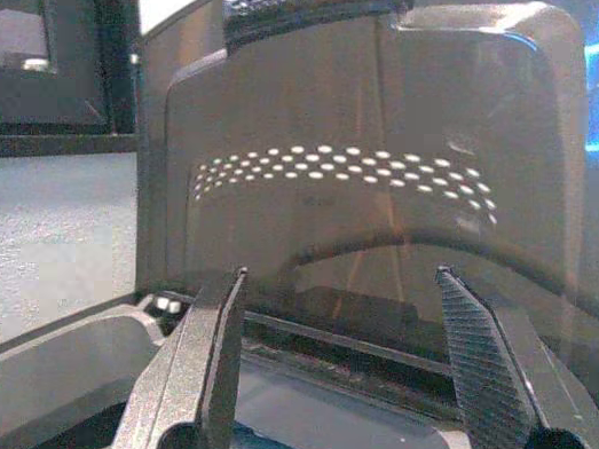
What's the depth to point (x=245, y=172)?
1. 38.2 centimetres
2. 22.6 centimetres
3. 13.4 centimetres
1
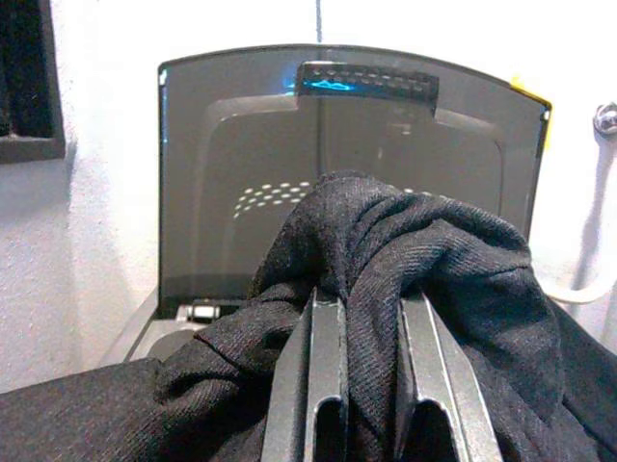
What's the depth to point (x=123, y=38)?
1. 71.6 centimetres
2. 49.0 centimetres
2
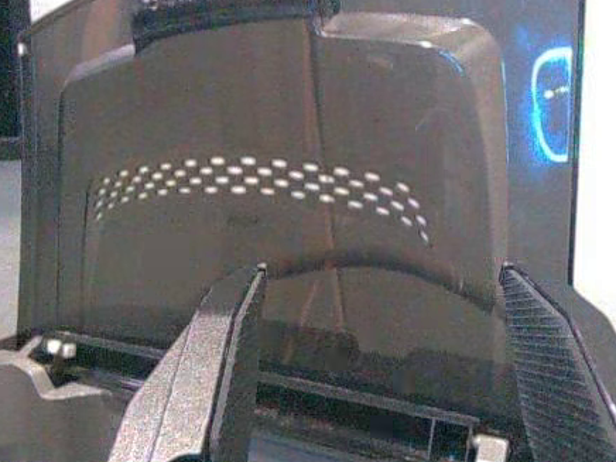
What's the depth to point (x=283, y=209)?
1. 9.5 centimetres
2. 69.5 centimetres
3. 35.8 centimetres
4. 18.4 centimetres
3
